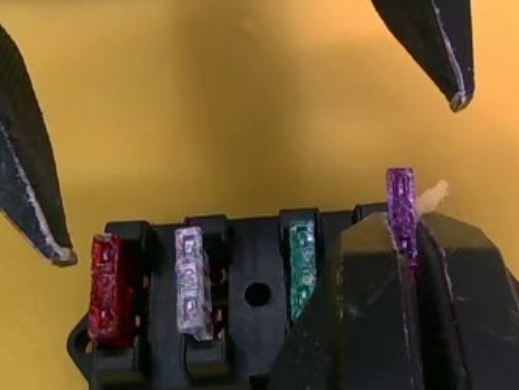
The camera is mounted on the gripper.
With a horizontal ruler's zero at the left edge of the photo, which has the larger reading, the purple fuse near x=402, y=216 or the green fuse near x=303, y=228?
the purple fuse
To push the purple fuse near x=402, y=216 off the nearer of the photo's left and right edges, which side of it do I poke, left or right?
left
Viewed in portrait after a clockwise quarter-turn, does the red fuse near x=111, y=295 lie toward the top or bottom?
top
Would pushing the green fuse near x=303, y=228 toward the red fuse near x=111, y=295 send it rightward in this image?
no
